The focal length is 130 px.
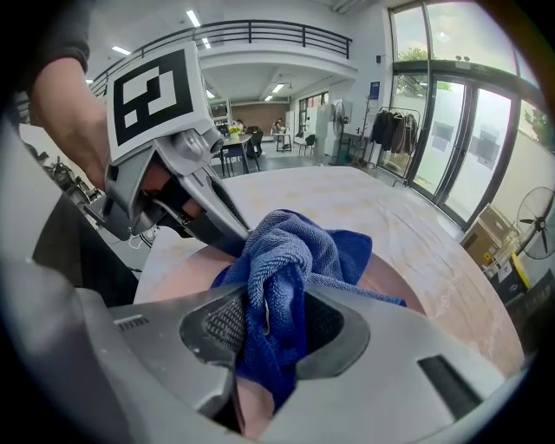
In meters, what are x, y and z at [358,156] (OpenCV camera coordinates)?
(2.071, -1.584, 2.817)

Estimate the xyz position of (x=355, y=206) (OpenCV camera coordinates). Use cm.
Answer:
(16.2, -2.5, 24.6)

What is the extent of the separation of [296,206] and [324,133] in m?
4.427

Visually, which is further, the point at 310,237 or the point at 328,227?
the point at 328,227

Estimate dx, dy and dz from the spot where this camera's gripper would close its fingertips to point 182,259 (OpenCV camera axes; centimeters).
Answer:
(-12.5, 0.4, 5.0)

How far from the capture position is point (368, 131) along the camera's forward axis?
230.1cm

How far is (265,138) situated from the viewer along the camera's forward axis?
4768 millimetres

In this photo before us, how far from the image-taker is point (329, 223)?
21.2cm

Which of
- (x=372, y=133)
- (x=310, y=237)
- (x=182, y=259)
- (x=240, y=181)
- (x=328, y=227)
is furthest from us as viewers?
(x=372, y=133)

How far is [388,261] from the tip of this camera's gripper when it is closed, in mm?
170

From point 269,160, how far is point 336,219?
11.170 feet

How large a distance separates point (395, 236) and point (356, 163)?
3.440 metres

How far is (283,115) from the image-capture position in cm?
437.7

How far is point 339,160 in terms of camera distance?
9.784 feet

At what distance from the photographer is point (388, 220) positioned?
21.2 cm

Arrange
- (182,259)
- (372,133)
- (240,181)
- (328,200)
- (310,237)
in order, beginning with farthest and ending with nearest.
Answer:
(372,133)
(240,181)
(328,200)
(182,259)
(310,237)

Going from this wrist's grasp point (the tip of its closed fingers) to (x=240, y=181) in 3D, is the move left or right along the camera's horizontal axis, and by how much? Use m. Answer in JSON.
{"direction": "left", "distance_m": 0.089}

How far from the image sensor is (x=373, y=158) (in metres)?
2.598

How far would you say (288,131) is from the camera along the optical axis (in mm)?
4646

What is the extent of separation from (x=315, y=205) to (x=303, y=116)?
19.248 ft

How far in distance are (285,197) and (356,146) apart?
3.662 metres

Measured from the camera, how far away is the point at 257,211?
9.45 inches

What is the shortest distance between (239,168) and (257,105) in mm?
3578

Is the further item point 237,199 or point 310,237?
point 237,199

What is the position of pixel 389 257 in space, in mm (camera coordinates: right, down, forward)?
(166, 56, 153)
